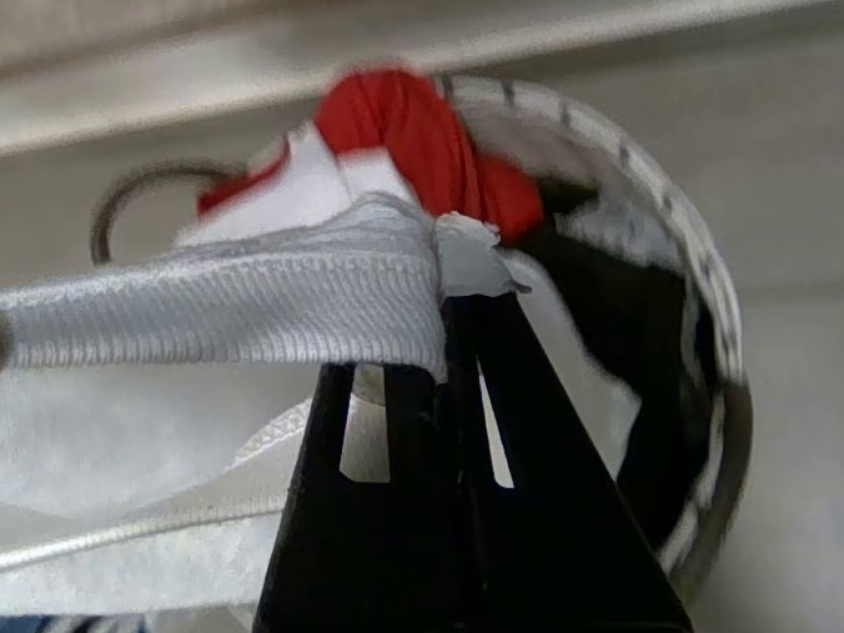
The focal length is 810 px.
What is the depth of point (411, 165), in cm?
46.5
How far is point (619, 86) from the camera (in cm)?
80.2
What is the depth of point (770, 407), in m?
0.69
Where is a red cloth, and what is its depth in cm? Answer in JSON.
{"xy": [382, 110], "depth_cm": 47.4}
